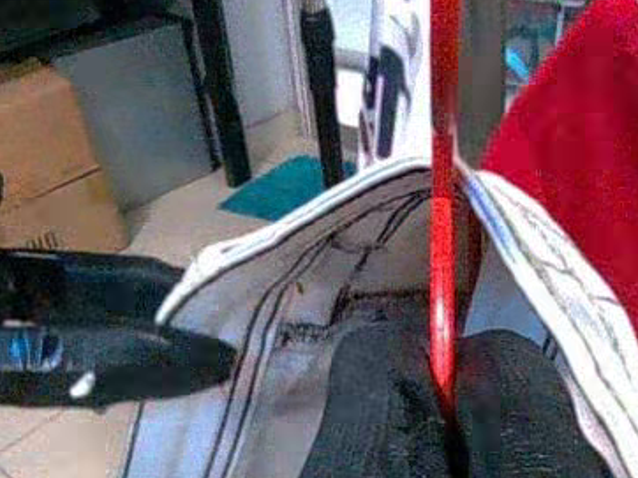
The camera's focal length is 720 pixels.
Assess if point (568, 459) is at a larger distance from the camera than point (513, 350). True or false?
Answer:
False
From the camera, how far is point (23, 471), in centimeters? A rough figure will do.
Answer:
108
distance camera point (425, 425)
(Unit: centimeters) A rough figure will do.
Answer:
7
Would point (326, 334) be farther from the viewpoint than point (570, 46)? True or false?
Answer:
False
